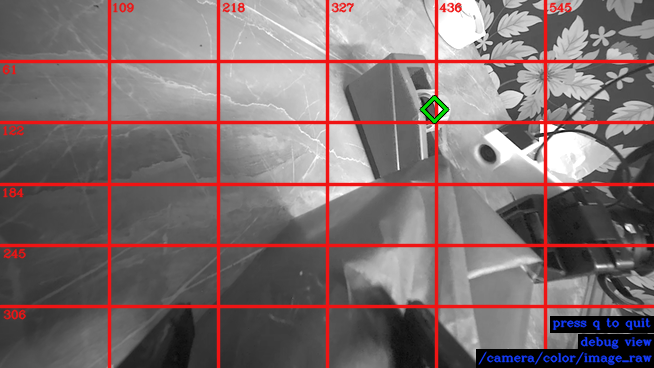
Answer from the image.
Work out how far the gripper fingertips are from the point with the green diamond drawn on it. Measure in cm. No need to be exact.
roughly 24 cm

